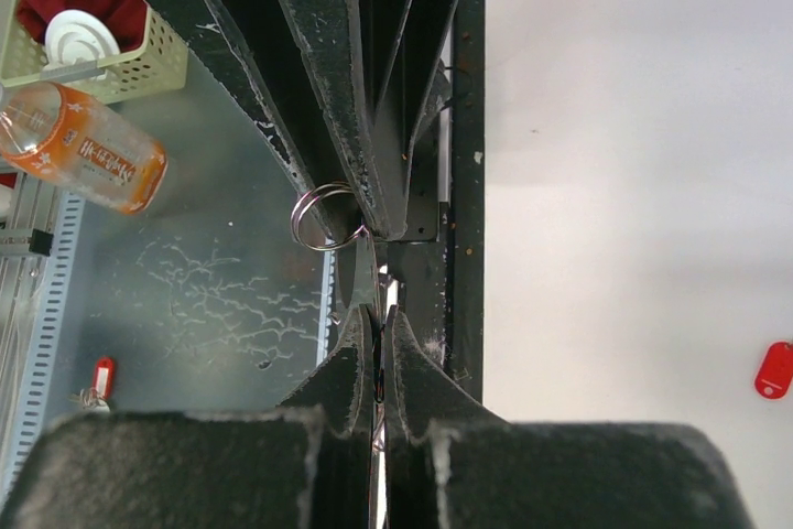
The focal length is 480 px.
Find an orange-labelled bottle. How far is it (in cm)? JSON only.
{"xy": [68, 138], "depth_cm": 44.8}
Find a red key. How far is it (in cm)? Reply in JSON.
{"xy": [779, 367], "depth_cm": 38.4}
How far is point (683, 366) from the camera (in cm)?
40.5
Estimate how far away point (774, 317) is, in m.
0.397
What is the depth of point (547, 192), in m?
0.466
